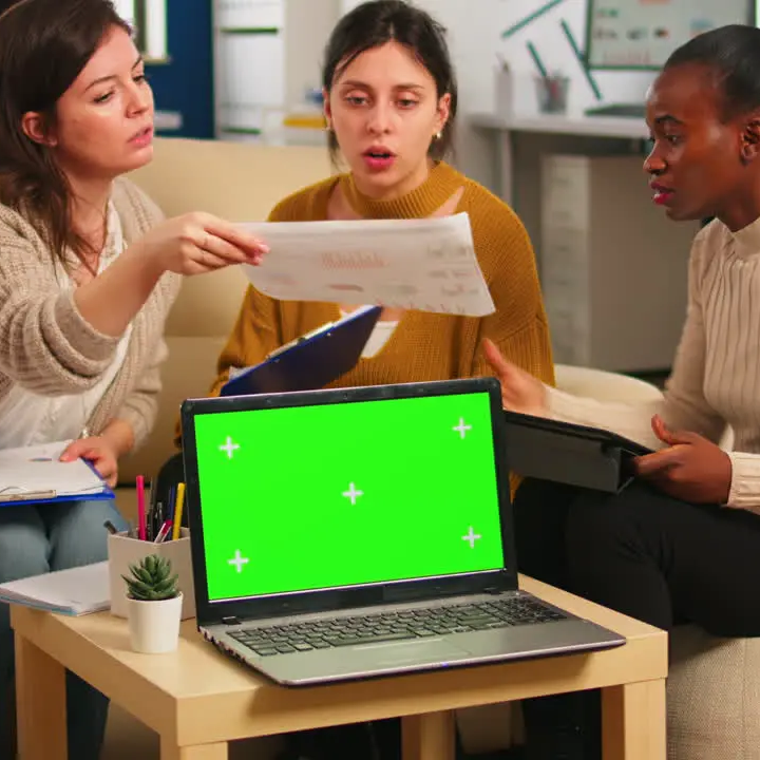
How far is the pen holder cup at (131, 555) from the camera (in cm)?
153.5
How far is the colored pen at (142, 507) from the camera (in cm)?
153.8
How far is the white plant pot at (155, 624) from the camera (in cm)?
142.7
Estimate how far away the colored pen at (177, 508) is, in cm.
155.8
